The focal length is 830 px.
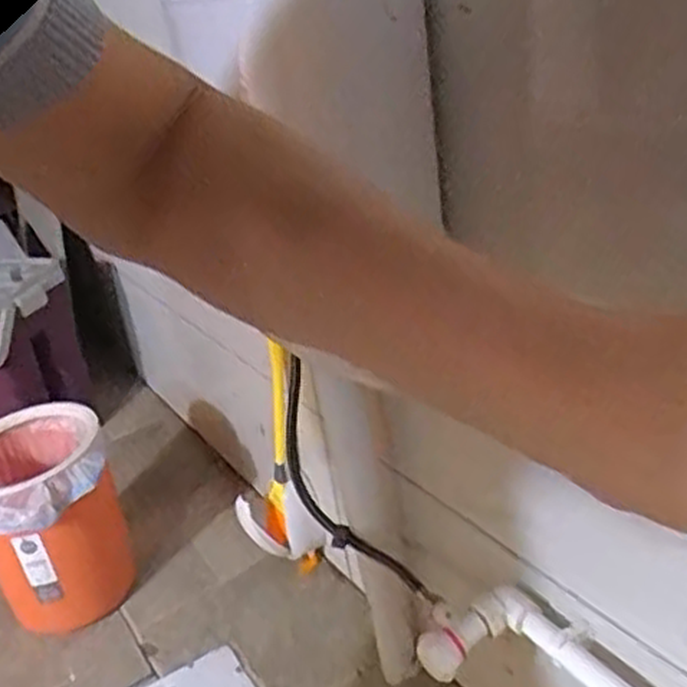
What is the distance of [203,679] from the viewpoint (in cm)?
117.0

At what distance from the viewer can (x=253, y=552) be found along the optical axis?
4.498 ft

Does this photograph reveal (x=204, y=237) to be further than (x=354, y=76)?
No

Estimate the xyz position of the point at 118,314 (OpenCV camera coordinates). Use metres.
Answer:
(-0.494, -0.065, 1.827)

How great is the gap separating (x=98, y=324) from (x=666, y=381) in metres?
1.750

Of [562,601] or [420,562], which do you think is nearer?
[562,601]

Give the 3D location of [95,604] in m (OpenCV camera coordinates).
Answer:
(-0.372, 0.390, 1.276)

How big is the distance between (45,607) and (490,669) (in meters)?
0.671

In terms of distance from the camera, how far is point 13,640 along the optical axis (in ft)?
4.280

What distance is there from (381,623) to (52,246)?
1158mm

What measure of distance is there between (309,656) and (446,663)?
418mm

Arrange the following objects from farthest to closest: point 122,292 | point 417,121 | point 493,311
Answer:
point 122,292 → point 417,121 → point 493,311

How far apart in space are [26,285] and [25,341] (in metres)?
0.109

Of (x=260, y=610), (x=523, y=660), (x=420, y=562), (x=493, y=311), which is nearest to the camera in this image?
(x=493, y=311)

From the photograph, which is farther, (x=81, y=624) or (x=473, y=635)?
(x=81, y=624)

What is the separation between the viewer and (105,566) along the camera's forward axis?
1.280 m

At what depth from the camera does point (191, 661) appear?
47.23 inches

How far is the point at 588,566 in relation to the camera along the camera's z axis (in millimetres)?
766

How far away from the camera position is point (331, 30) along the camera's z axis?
30.01 inches

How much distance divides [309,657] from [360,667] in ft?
0.240

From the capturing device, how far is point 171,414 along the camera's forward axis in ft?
5.806

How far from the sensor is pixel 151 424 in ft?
5.796

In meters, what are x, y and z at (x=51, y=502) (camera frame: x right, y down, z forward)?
(-0.402, 0.218, 1.162)
